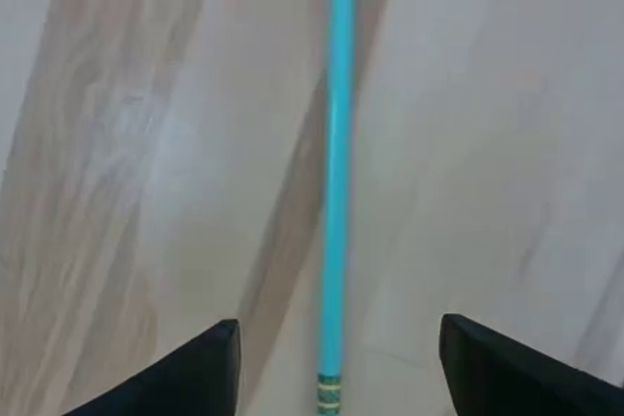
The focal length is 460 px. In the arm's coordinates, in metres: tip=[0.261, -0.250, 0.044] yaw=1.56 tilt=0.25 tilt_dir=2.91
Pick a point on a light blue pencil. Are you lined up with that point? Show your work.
Light blue pencil: at (340, 70)
Spot straight below the gripper: (319, 299)
Error right in the picture ≈ 0.006 m
Error up in the picture ≈ 0.074 m
Picture right, in the arm's axes = (cos(yaw), sin(yaw)) = (cos(1.56), sin(1.56)) = (0.011, 1.000)
Picture up, in the arm's axes = (-sin(yaw), cos(yaw)) = (-1.000, 0.011)
Move = error right * picture right + error up * picture up = 0.006 * (0.011, 1.000) + 0.074 * (-1.000, 0.011) = (-0.074, 0.007) m
Target = tip + move = (0.261, -0.250) + (-0.074, 0.007) = (0.187, -0.243) m
Distance to move = sqrt((-0.074)^2 + 0.007^2) = 0.074 m
Lined up (within 0.02 m)? 0.074 >= 0.02, so no
